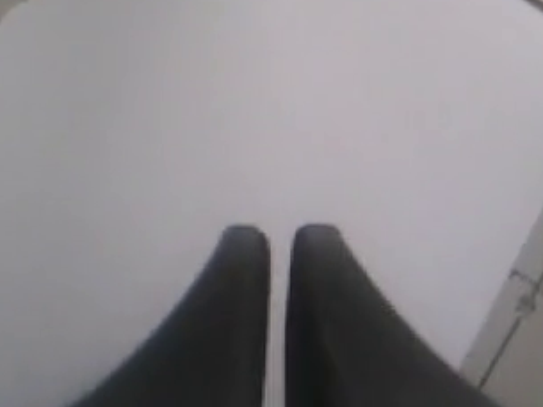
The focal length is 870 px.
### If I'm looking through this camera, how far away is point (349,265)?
0.104 meters.

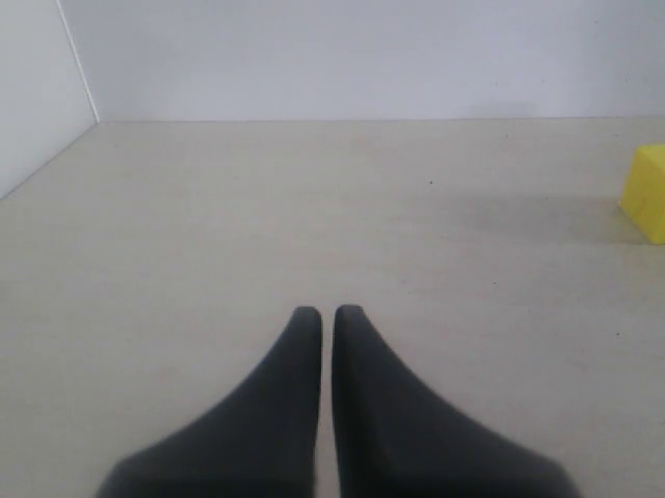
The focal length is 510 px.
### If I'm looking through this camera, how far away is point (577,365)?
0.323 meters.

